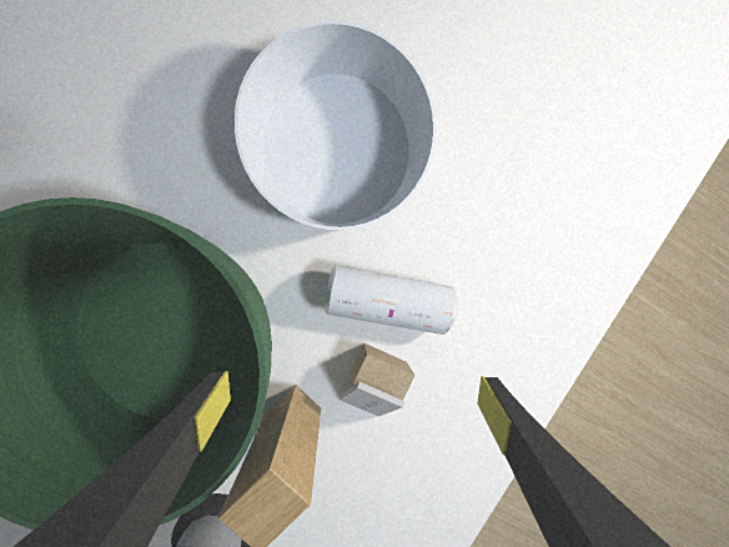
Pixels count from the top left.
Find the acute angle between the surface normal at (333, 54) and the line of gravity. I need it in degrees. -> 82°
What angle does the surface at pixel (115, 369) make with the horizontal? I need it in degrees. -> 0°
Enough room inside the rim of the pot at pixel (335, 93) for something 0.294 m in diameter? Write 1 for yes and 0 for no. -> 0
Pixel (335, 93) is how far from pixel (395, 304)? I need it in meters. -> 0.231 m
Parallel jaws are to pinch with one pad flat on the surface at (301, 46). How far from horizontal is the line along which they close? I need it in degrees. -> 5°
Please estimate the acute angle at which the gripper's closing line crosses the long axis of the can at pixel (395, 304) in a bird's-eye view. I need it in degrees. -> 9°
